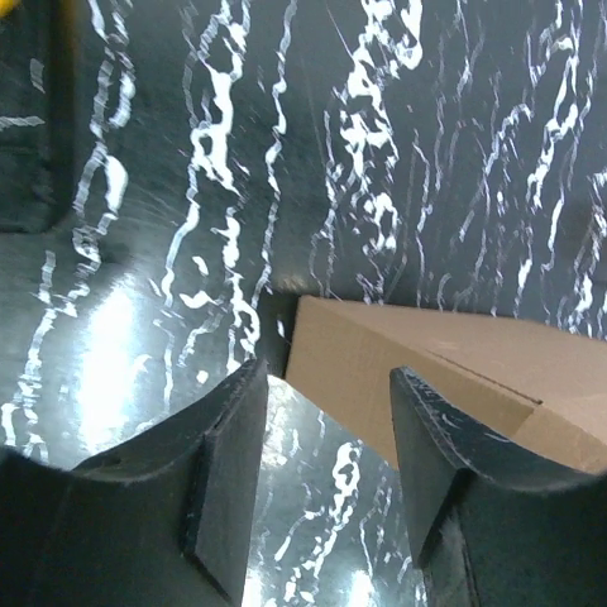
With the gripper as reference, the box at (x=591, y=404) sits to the right.
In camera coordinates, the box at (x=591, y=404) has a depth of 8.0 inches.
